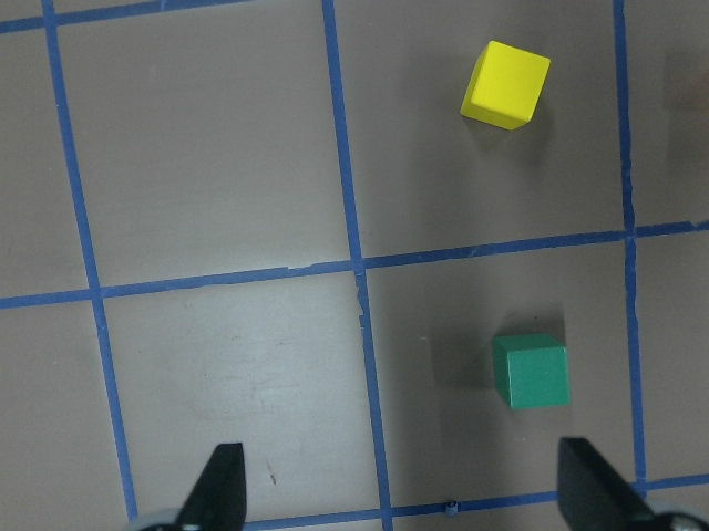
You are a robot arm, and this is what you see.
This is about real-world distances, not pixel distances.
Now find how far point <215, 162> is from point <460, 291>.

24.6 centimeters.

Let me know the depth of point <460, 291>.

46.2 centimeters.

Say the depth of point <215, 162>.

45.2 centimeters.

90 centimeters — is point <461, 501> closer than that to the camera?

Yes.

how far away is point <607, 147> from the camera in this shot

44.7 centimeters.

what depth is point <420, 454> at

48.0 centimeters.

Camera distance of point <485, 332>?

46.6 centimeters.

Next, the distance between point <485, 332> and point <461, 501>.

16.4 centimeters.

